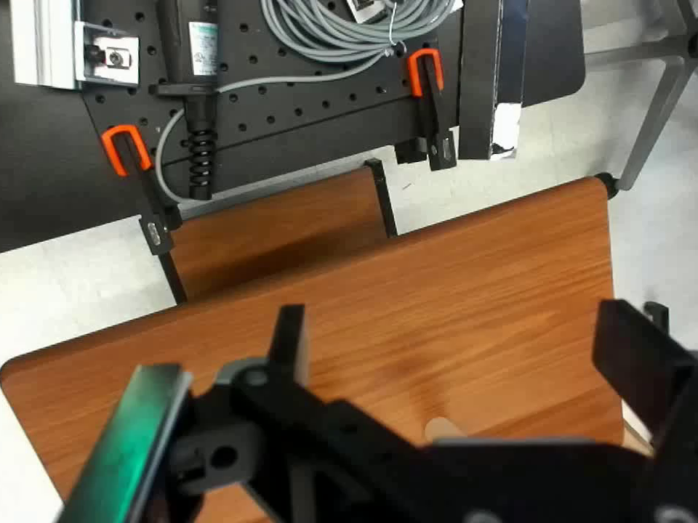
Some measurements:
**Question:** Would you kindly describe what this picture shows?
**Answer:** A robot gripper is seen above a wood-grain surface, next to a black table holding a coiled grey cable, a perforated plate and two orange-handled clamps.

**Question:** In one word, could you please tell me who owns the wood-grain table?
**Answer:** Unknown

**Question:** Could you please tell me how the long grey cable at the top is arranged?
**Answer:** In a looped coil

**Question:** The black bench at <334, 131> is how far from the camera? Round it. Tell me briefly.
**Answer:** Looking through the camera, the black bench at <334, 131> is about 48 centimeters away.

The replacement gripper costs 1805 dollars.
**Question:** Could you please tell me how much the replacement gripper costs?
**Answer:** The replacement gripper costs 1805 dollars.

